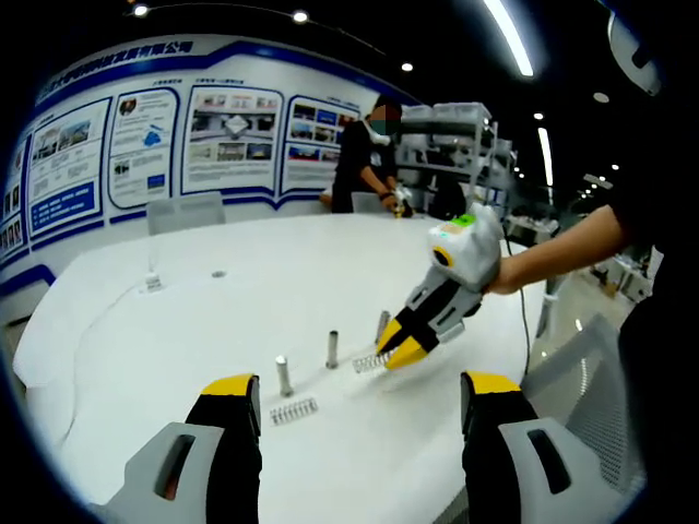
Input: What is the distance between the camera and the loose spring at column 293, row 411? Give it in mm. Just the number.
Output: 218
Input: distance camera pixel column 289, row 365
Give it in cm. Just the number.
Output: 28.6
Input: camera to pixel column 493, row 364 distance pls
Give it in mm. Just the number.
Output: 308
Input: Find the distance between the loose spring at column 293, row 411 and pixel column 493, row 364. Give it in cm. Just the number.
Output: 30.8
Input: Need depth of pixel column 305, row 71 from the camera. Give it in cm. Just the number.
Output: 178.5
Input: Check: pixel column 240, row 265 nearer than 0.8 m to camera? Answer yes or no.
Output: Yes
